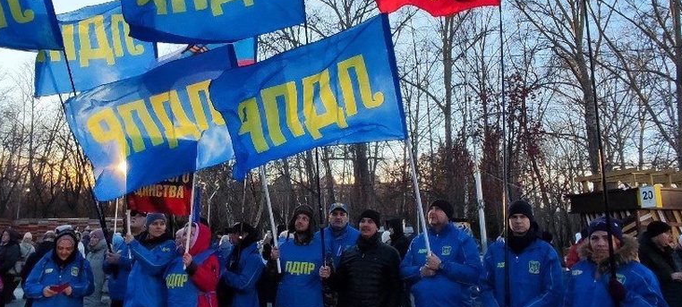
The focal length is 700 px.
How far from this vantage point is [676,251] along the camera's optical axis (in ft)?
31.6

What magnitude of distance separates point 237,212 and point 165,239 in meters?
32.9

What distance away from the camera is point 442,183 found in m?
29.8

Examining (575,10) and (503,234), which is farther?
(575,10)

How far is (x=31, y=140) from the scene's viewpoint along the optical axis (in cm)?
5028

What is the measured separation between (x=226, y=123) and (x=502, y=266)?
2719 mm

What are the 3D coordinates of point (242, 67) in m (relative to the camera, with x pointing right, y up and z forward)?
(-0.92, 0.80, 6.49)

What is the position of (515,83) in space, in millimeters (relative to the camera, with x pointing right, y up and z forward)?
(6490, 2621, 26525)

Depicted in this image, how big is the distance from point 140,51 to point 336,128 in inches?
153

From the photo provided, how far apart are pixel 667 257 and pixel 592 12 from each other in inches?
749

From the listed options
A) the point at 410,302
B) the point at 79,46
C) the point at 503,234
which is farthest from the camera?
the point at 410,302

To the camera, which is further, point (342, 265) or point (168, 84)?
point (168, 84)

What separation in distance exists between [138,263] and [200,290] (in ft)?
2.41

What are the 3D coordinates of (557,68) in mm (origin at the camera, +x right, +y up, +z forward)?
(8138, 3220, 26818)

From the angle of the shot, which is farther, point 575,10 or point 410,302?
point 575,10

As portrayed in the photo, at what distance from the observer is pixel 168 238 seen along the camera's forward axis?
6.44m

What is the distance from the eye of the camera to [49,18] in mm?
6473

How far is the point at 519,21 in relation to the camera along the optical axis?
2728 cm

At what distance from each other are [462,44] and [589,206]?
9509mm

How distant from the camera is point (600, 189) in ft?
62.1

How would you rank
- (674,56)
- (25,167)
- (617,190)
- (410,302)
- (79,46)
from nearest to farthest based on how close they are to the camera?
(79,46)
(410,302)
(617,190)
(674,56)
(25,167)

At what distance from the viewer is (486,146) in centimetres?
2699

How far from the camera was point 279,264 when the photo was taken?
630 cm
